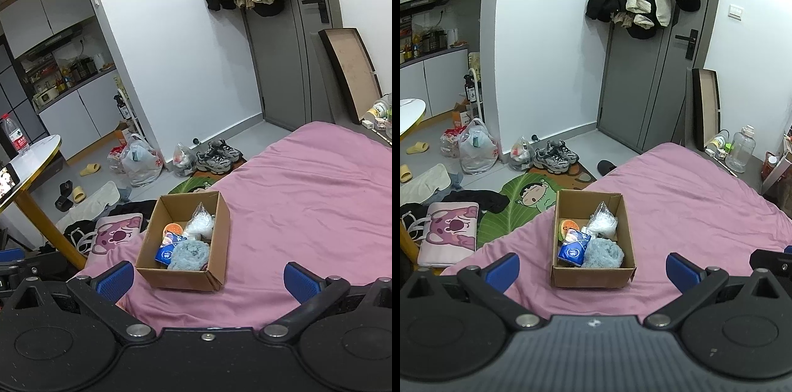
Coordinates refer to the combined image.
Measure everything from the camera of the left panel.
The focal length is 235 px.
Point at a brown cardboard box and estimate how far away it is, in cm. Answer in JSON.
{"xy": [181, 278], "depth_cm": 41.4}
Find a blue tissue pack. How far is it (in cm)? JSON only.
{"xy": [165, 252], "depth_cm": 49.1}
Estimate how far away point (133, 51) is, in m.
1.056
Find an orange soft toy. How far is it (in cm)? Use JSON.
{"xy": [171, 228], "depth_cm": 53.8}
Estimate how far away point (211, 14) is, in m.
1.123
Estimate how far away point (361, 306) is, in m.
0.061
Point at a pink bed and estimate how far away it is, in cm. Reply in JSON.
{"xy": [342, 201], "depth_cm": 50.0}
